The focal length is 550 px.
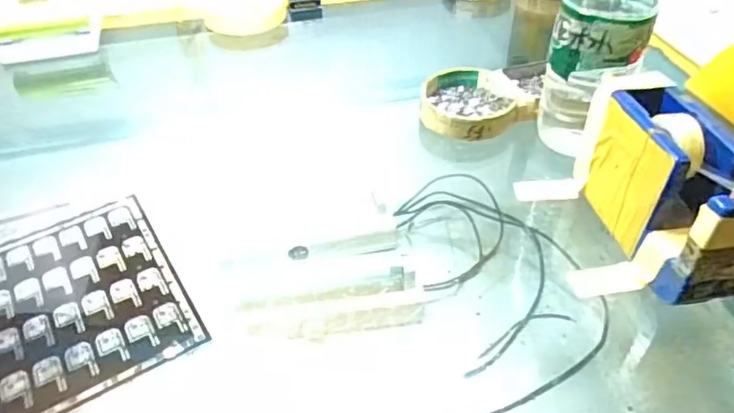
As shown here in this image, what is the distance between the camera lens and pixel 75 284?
34.7 centimetres

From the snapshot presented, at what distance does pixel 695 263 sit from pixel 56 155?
865 millimetres

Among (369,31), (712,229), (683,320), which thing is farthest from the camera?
(369,31)

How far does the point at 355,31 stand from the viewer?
0.745 meters

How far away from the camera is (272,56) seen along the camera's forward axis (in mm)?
766

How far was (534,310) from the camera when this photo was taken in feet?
1.754

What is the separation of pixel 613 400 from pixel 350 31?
539 mm

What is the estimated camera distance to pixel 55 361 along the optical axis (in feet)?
0.998

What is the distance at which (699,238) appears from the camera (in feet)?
0.939

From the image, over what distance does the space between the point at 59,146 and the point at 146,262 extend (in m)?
0.590

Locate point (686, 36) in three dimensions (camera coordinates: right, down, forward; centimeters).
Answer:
(31.7, -16.9, 55.3)

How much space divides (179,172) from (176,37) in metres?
0.272

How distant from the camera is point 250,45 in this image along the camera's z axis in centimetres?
69.0

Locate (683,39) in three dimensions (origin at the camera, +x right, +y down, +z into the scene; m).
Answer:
(0.316, -0.166, 0.556)

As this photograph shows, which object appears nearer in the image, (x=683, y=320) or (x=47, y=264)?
(x=47, y=264)

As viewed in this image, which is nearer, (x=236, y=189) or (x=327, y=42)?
(x=327, y=42)

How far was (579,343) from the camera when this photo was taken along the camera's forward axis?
50.5cm

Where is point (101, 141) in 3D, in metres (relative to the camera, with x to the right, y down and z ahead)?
(-0.411, -0.101, 0.857)

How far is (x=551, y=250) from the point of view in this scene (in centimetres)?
58.4

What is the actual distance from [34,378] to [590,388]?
0.423 metres

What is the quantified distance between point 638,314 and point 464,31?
43.8 cm

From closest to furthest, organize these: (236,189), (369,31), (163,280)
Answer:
(163,280), (369,31), (236,189)

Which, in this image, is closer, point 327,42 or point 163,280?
point 163,280
